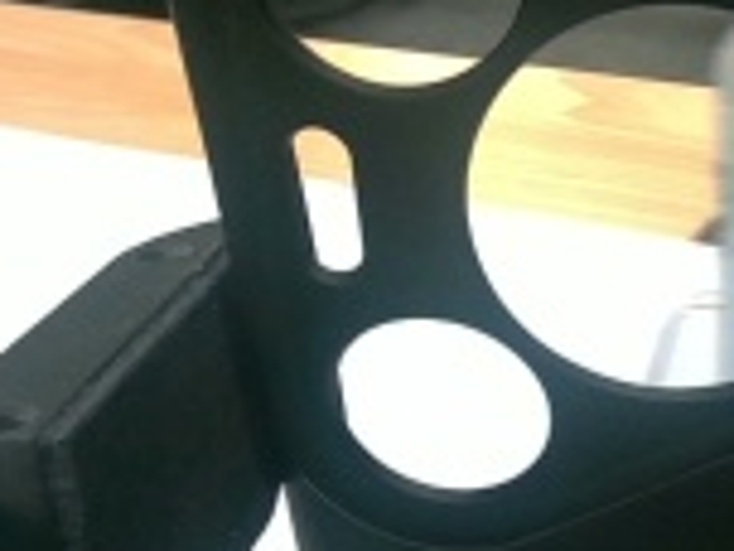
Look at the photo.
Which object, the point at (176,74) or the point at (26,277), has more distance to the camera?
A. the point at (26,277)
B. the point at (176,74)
B. the point at (176,74)
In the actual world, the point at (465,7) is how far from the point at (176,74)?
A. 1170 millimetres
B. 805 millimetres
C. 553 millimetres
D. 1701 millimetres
A. 1170 millimetres
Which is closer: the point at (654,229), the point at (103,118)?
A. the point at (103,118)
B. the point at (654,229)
B. the point at (654,229)
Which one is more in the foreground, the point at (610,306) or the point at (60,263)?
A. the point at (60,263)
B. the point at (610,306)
B. the point at (610,306)
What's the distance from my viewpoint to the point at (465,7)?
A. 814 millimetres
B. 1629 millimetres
B. 1629 millimetres
